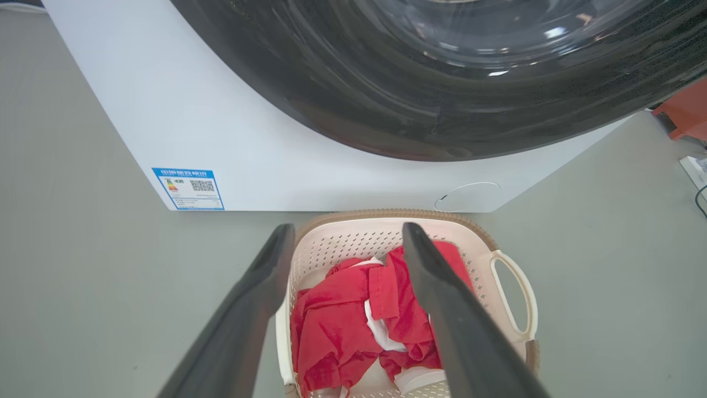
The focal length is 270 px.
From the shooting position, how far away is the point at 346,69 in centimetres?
20.2

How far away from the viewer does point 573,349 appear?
1.496 ft

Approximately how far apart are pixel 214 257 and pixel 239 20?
34.4 centimetres

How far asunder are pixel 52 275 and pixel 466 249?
1.882 ft

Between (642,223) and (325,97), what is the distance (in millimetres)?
922

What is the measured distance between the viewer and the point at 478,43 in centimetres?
22.2

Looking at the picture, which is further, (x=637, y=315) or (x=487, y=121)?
(x=637, y=315)

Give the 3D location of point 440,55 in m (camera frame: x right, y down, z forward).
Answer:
(0.074, -0.115, 0.220)

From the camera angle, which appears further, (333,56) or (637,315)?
(637,315)

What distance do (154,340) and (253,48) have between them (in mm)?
379

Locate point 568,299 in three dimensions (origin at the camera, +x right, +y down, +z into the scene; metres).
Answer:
(0.425, 0.209, 0.506)

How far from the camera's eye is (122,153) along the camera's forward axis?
45.2 centimetres

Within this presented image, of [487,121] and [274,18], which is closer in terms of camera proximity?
[274,18]

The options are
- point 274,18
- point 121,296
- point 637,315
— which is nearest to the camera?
point 274,18

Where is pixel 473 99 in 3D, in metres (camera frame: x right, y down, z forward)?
(0.113, -0.086, 0.245)

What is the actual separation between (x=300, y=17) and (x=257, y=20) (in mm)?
27

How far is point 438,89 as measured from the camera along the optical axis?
235mm

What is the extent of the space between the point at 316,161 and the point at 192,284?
25.5 cm

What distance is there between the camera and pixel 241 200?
38.1 cm

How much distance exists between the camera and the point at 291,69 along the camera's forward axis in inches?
7.43

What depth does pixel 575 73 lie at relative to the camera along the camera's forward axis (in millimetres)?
234

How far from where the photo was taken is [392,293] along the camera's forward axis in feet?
1.170

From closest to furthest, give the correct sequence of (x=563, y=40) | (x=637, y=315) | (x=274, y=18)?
(x=274, y=18)
(x=563, y=40)
(x=637, y=315)
